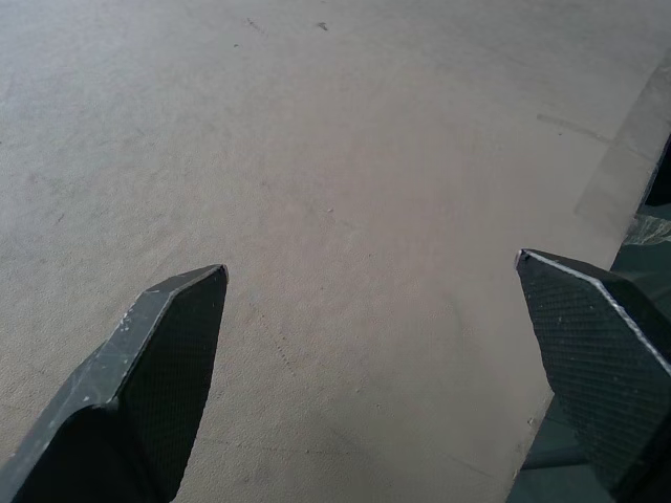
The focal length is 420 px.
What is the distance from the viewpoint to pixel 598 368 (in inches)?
2.77

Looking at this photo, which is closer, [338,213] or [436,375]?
[436,375]

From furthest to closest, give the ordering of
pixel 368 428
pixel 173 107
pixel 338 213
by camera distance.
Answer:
pixel 173 107, pixel 338 213, pixel 368 428

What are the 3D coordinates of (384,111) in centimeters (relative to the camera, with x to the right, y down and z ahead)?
(2.2, -6.4, 18.6)

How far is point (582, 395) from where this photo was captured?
74mm

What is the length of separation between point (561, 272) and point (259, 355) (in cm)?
8.1

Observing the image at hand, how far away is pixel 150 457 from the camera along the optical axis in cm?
6.2

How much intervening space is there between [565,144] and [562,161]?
0.047 feet

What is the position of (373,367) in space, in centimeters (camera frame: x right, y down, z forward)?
(1.1, 3.3, 12.0)

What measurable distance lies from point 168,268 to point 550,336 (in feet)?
0.366

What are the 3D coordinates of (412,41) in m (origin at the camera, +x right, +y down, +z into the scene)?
(0.042, -0.114, 0.221)

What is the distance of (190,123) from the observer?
17.7 cm

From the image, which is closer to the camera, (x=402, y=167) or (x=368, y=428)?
(x=368, y=428)

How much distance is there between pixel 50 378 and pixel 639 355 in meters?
0.132

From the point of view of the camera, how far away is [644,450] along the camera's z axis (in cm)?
6.0

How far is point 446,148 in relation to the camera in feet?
0.580

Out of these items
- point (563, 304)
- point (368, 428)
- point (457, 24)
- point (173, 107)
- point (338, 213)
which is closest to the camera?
point (563, 304)

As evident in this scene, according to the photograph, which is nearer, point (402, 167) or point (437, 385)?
point (437, 385)

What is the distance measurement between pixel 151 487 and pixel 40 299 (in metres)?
0.087

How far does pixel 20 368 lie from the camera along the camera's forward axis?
4.33 inches

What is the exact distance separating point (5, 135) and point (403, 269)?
0.524 ft

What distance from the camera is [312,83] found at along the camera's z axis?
194 mm

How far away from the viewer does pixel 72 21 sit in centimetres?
20.0
